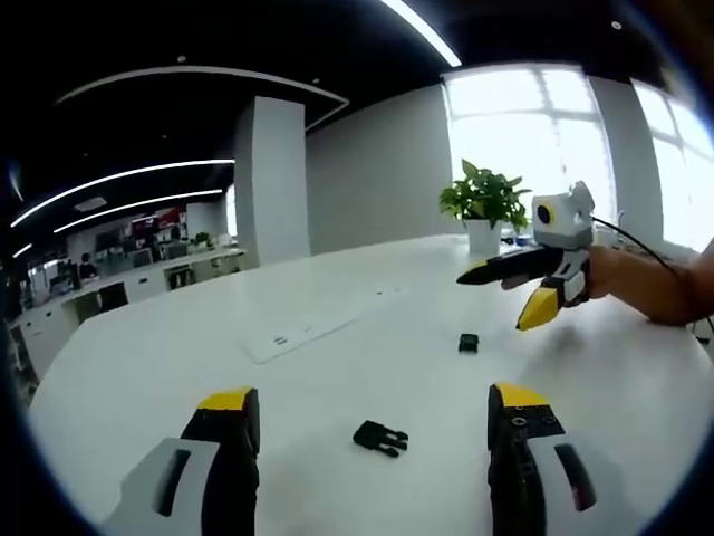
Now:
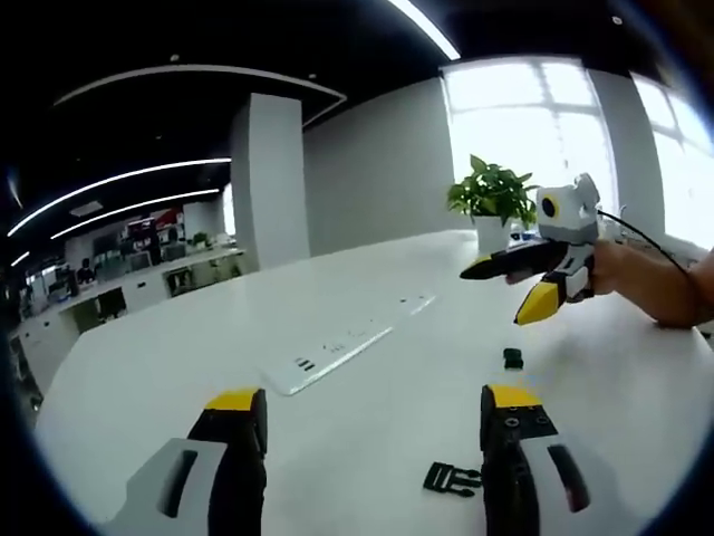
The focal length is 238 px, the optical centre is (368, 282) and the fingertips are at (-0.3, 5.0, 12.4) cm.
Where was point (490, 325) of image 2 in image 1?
[484, 321]
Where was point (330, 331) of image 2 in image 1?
[324, 323]
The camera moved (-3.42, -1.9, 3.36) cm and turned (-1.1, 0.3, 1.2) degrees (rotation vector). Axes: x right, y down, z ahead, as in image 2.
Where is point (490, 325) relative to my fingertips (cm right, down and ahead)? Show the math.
In image 1: (484, 321)
Lens distortion: too large to triangulate
Estimated depth ≈ 28.0 cm
Right of the camera ≈ 16.1 cm
Down from the camera ≈ 5.7 cm
Offset = (right, down, depth) - fingertips = (16.1, 5.7, 28.0) - (-0.3, 5.0, 12.4) = (16.4, 0.7, 15.6) cm
Would the fingertips close on that exact spot? no
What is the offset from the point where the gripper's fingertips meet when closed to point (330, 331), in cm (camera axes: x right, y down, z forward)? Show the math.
In image 1: (324, 323)
Lens distortion: too large to triangulate
Estimated depth ≈ 31.0 cm
Right of the camera = (x - centre x) * depth / focal length = (330 - 368) * 31.0 / 238 = -4.9 cm
Down from the camera = (y - centre y) * depth / focal length = (331 - 282) * 31.0 / 238 = 6.4 cm
Offset = (right, down, depth) - fingertips = (-4.9, 6.4, 31.0) - (-0.3, 5.0, 12.4) = (-4.6, 1.4, 18.6) cm
Would the fingertips close on that exact spot? no
